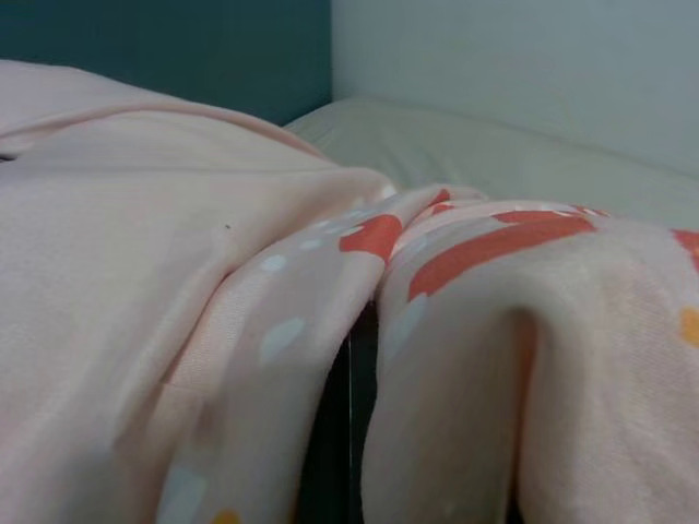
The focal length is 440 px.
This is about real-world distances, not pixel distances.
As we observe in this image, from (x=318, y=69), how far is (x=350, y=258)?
0.923 m

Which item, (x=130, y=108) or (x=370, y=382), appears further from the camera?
(x=130, y=108)

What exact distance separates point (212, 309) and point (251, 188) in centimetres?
4.1

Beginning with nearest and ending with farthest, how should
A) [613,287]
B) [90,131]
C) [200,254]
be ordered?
[613,287]
[200,254]
[90,131]

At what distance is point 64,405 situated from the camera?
0.222 ft

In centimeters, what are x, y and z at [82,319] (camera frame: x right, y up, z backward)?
(-4.4, -1.0, -7.2)

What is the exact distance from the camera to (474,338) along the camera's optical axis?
5.9 cm

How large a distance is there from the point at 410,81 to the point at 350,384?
897 mm

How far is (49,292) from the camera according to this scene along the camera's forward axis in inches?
2.81

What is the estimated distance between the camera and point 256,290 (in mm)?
80

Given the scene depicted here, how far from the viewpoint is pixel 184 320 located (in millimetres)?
76

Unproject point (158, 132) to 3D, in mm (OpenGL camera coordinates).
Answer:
(-68, 44, -157)

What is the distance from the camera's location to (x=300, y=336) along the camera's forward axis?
0.220 feet

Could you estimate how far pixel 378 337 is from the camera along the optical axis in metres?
0.070

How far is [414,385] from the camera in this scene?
62 mm

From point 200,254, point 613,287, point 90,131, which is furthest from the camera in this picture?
point 90,131

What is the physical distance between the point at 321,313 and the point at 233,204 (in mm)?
45

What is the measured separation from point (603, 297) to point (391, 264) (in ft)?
0.120

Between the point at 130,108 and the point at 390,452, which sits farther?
the point at 130,108

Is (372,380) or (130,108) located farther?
(130,108)

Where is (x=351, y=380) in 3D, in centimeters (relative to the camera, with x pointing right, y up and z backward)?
(0.0, -1.9, -6.7)

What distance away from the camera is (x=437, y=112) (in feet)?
2.880
